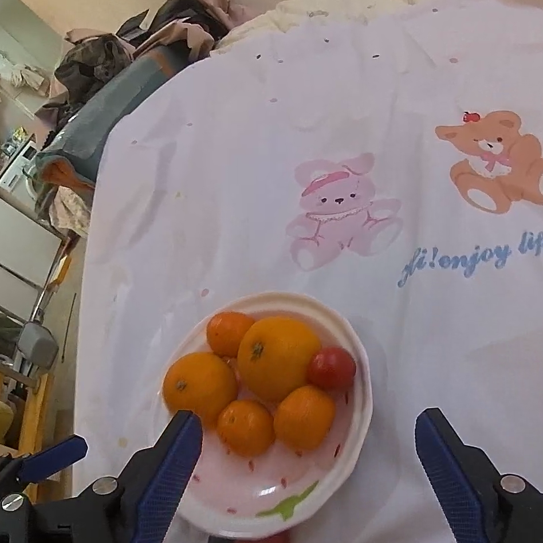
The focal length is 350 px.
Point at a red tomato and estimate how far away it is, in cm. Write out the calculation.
Position in the image: (333, 369)
Endpoints: (310, 361), (354, 375)
Apparent span = sqrt((354 - 310)^2 + (375 - 361)^2) = 46 px
True span: about 3.0 cm
Depth = focal length * true span / apparent span = 350 * 3.0 / 46 = 22.8 cm
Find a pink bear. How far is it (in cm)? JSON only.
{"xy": [343, 216], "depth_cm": 31.8}
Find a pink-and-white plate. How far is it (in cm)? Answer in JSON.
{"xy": [235, 498], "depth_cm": 23.9}
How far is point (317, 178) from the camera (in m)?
0.356
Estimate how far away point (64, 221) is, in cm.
71.1
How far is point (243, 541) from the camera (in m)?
0.206
